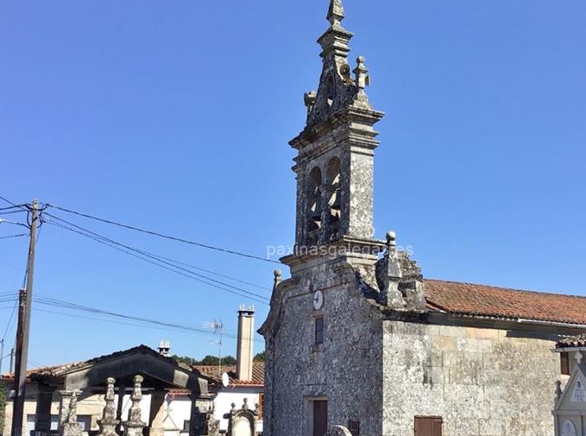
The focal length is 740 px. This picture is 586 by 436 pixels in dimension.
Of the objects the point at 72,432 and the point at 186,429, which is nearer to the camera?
the point at 72,432

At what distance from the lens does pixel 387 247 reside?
1594 cm

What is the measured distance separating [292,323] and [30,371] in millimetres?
17001

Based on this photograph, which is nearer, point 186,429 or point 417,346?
point 417,346

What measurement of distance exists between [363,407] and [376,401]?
1.65 ft

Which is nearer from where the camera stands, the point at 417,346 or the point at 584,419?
the point at 584,419

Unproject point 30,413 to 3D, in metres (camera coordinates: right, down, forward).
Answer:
(-11.44, 8.58, 32.80)

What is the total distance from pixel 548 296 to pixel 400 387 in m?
7.25

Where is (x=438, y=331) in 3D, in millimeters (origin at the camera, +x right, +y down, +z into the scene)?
(3152, 2459, 15738)

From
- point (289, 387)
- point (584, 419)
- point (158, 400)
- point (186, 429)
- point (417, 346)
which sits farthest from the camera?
point (186, 429)

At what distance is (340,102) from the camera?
1762 cm

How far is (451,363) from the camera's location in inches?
618

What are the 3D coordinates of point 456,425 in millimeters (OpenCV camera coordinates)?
(3521, 4448, 15541)

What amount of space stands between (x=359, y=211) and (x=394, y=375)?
3.90 meters

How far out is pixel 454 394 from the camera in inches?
615

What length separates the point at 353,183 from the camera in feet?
55.0

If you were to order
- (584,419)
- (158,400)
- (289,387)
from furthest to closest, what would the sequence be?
(158,400) → (289,387) → (584,419)

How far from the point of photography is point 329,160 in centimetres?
1784

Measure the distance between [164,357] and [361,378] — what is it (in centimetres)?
717

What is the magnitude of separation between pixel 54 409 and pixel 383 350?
2668cm

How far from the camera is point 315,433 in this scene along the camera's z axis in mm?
17217

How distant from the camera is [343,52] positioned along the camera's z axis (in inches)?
730

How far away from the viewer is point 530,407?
53.8 ft
